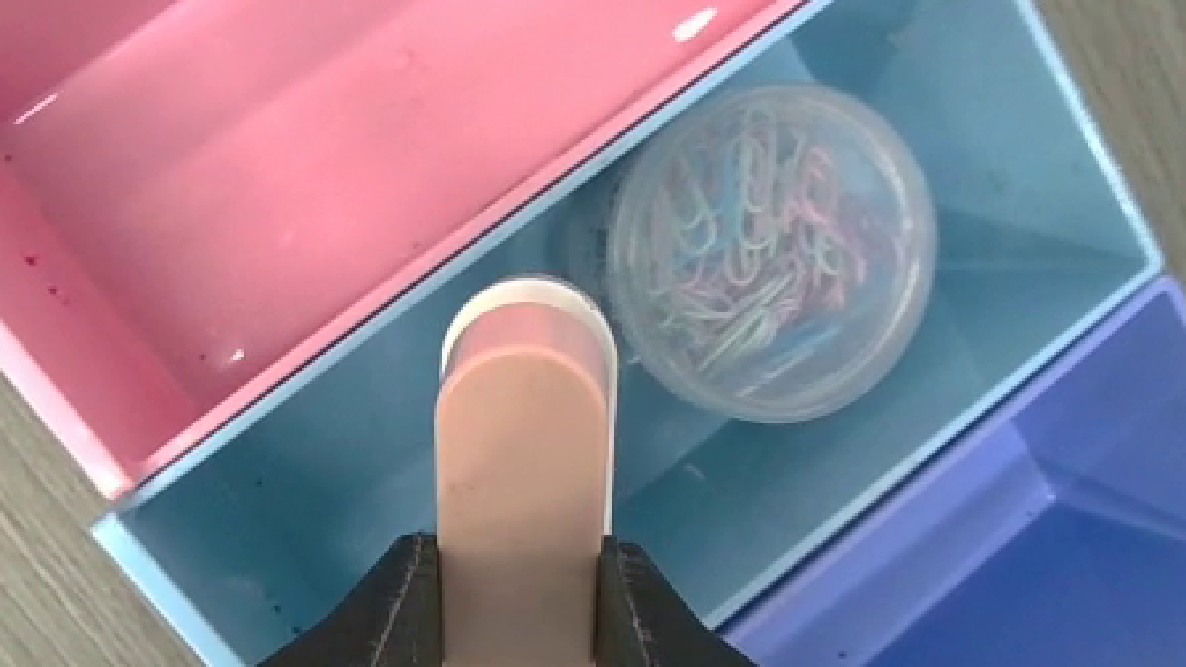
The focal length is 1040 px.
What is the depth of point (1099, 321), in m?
0.180
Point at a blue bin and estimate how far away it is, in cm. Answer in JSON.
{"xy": [300, 467], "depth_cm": 22.0}
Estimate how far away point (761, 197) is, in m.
0.187
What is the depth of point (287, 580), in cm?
20.7
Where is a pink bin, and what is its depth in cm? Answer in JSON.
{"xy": [228, 70], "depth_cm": 20.7}
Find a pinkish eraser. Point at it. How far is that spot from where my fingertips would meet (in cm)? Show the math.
Where the fingertips would meet: at (521, 563), depth ≈ 14.9 cm
Pinkish eraser: at (528, 348), depth ≈ 12.4 cm
Forward = object depth - fingertip depth = 12.4 - 14.9 = -2.5 cm
Right of the fingertips ≈ 0.1 cm
Down from the fingertips ≈ -2.9 cm
Total distance = √(forward² + right² + down²) = √((-2.5)² + 0.1² + (-2.9)²) = 3.8 cm
